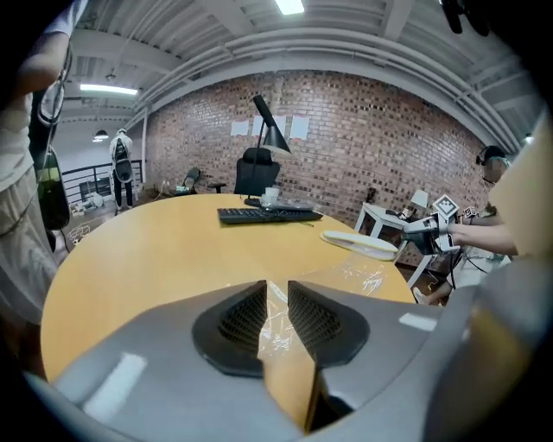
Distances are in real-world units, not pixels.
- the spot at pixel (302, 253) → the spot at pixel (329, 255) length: 0.08 meters
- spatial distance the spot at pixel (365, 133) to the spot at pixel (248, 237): 1.83 meters
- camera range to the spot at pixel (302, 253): 0.33 meters
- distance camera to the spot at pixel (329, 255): 0.34 meters
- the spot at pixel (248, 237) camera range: 0.36 meters
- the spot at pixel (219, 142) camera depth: 1.88 meters
